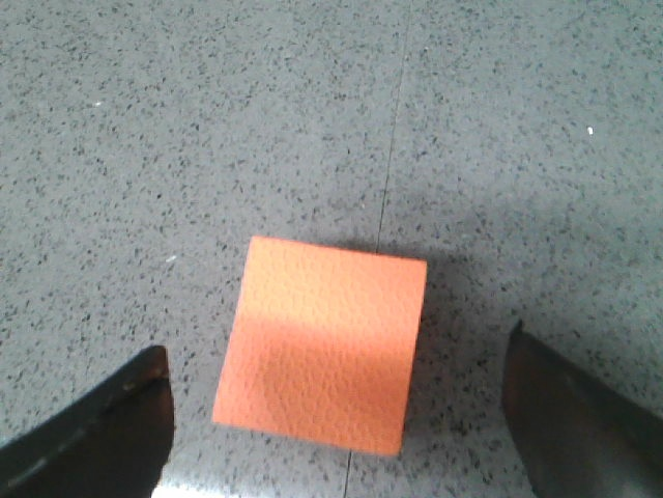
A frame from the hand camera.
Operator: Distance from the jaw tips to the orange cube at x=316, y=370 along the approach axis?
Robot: 1.4 inches
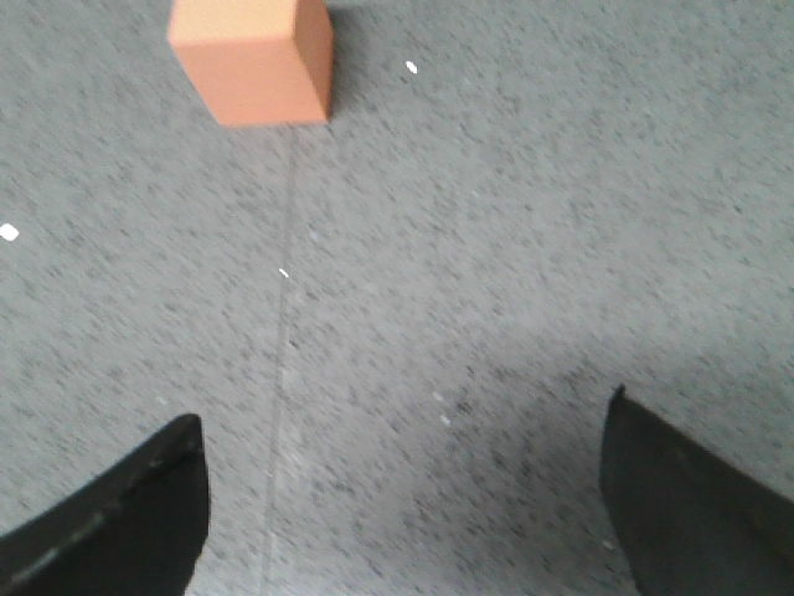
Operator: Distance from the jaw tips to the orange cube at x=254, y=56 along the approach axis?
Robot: 8.2 inches
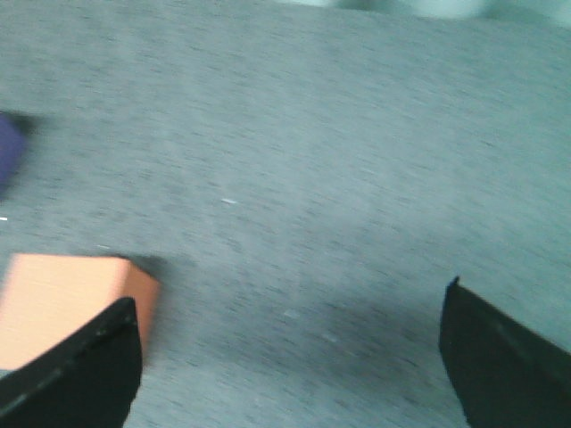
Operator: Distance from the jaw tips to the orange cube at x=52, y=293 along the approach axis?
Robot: 4.1 inches
